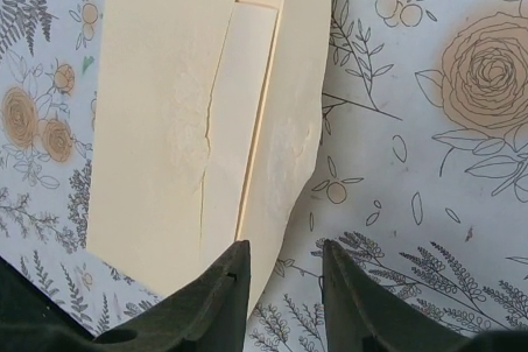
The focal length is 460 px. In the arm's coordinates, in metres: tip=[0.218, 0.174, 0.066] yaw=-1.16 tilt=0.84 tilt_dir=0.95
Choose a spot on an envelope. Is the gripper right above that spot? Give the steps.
Envelope: at (217, 14)
Where the gripper would land: (350, 217)
Error right in the picture ≈ -0.067 m
Error up in the picture ≈ 0.088 m
Picture right, in the arm's axes = (cos(yaw), sin(yaw)) = (cos(-1.16), sin(-1.16)) = (0.399, -0.917)
Picture up, in the arm's axes = (-sin(yaw), cos(yaw)) = (0.917, 0.399)
Move = error right × picture right + error up × picture up = -0.067 × (0.399, -0.917) + 0.088 × (0.917, 0.399) = (0.054, 0.097) m
New position = tip + move = (0.218, 0.174) + (0.054, 0.097) = (0.272, 0.271) m
Distance to move = √(0.054² + 0.097²) = 0.111 m
Lined up (within 0.02 m)? 0.111 ≥ 0.02, so no
